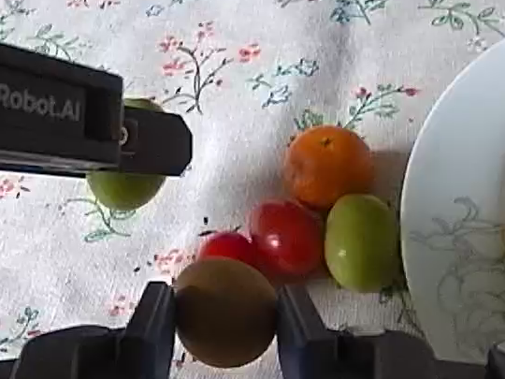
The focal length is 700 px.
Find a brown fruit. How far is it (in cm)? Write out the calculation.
Pixel: (225, 312)
Edge pixels: (225, 257), (225, 368)
Apparent span = 368 - 257 = 111 px
Actual span ≈ 2.2 cm
Distance = focal length · actual span / apparent span = 700 · 2.2 / 111 = 13.9 cm
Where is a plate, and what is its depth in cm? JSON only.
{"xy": [500, 106], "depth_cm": 23.0}
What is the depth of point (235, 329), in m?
0.131
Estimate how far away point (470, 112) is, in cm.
23.0
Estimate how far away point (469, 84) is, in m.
0.238
